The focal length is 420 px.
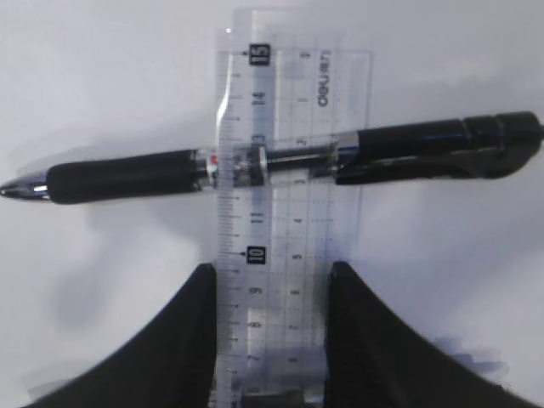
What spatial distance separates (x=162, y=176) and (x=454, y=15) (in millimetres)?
82

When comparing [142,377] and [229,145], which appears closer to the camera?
[142,377]

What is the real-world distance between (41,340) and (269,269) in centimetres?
7.7

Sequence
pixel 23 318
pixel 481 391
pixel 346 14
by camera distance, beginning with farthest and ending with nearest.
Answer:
pixel 23 318 → pixel 346 14 → pixel 481 391

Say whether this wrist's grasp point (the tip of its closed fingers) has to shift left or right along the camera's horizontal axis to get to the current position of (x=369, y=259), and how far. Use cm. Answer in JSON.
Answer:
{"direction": "right", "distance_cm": 2.8}

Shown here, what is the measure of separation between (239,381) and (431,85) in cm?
9.8

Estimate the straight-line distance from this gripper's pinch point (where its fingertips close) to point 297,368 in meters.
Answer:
0.028

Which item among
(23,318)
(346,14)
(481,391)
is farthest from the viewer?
(23,318)

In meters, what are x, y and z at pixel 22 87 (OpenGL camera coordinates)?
(-0.068, 0.027, -0.114)

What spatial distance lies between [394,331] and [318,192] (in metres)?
0.041

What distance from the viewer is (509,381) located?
124 millimetres

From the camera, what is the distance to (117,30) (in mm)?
109

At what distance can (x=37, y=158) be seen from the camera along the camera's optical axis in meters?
0.118

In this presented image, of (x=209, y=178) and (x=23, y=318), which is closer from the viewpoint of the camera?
(x=209, y=178)

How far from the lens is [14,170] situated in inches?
4.68

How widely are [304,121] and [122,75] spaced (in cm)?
5.0

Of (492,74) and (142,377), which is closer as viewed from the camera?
(142,377)

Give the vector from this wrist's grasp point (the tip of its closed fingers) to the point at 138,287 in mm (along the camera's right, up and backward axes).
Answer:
(-39, -4, -4)

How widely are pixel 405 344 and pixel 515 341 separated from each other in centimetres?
6.5

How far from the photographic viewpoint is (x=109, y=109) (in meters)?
0.113

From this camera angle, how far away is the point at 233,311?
117 mm

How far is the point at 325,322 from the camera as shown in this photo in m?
0.119

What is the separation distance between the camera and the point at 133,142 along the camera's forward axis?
115 millimetres

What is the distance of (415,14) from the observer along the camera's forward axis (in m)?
0.103

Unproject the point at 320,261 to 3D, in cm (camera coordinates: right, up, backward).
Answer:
(1.3, -2.0, -11.5)

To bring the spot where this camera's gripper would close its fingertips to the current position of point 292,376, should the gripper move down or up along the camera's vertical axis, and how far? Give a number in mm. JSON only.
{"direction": "down", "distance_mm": 30}

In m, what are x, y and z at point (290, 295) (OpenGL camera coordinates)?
(0.005, -0.030, -0.117)
